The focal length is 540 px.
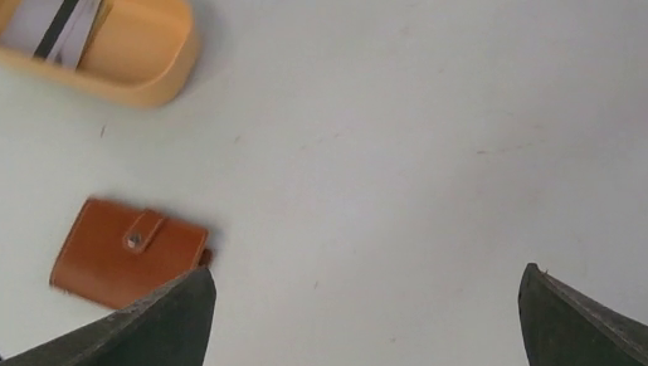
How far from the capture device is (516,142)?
18.95 inches

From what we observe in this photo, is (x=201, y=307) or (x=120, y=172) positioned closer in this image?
(x=201, y=307)

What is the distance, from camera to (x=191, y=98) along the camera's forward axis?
0.50 m

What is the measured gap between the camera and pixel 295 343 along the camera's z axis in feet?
1.38

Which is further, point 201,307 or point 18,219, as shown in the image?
point 18,219

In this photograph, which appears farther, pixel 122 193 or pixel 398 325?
pixel 122 193

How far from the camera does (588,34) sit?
1.715 feet

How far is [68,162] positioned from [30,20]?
0.454ft

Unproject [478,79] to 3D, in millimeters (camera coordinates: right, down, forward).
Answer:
(145, -96, 504)

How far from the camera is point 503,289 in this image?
0.43 metres

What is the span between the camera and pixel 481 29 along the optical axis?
0.52 meters

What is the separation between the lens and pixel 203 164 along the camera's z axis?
475 millimetres

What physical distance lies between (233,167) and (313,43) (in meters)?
0.14

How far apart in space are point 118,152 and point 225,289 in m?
0.15

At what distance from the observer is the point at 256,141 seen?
482 mm

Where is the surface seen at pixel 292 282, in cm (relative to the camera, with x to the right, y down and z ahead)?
(-2.5, 8.1, 43.8)

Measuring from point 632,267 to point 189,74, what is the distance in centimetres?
42.4

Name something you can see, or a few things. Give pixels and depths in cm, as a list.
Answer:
- orange-yellow oval tray (149, 55): 50.7 cm
- credit cards (59, 20): 51.1 cm
